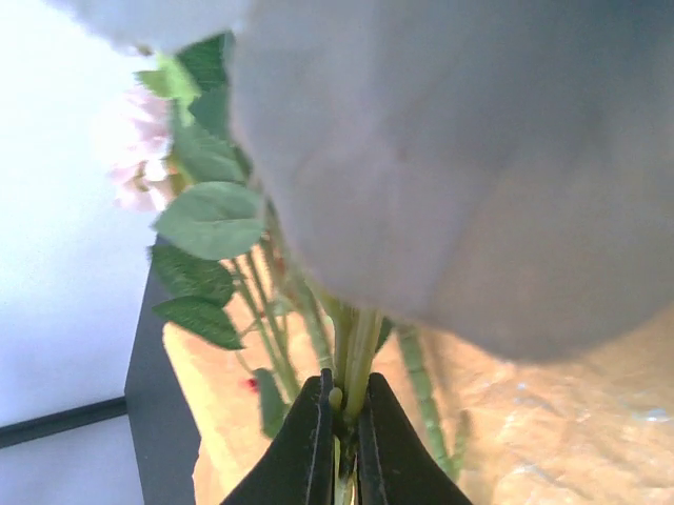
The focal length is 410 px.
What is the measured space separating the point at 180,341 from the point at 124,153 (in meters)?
0.126

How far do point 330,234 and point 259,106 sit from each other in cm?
3.9

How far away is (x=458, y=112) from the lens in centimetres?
8.5

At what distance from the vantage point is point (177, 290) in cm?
17.6

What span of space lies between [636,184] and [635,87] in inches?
0.69

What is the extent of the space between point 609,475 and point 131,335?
0.643 meters

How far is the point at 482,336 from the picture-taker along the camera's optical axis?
0.102 meters

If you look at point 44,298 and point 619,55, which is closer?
point 619,55

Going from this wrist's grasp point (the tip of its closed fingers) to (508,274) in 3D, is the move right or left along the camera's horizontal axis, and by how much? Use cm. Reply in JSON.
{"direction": "right", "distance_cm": 3.6}

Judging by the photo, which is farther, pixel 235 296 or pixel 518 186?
pixel 235 296

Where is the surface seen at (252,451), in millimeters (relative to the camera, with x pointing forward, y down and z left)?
(222, 107, 44)

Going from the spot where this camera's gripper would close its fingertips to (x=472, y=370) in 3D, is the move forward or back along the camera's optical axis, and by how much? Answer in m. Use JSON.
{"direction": "forward", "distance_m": 0.025}

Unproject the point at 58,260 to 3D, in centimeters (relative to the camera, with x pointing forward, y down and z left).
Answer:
(42.2, 0.7, 28.4)

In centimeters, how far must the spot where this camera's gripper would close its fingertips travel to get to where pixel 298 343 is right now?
7.6

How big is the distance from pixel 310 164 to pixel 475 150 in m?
0.040

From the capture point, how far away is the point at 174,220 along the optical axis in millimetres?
158

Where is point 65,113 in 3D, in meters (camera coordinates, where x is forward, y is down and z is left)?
(0.299, -0.103, 0.196)

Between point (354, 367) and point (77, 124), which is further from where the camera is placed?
point (77, 124)

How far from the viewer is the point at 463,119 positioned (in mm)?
85

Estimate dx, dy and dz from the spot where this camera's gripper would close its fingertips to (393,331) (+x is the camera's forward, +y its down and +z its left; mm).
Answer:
(36, -8, -16)

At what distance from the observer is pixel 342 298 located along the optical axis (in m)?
0.102

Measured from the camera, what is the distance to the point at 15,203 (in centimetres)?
34.5

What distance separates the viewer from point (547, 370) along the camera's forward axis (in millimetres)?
102

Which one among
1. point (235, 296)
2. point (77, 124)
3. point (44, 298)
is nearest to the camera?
point (235, 296)

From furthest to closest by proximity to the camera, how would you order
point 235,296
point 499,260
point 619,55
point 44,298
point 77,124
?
point 44,298 → point 77,124 → point 235,296 → point 499,260 → point 619,55

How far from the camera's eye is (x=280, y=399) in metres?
0.161
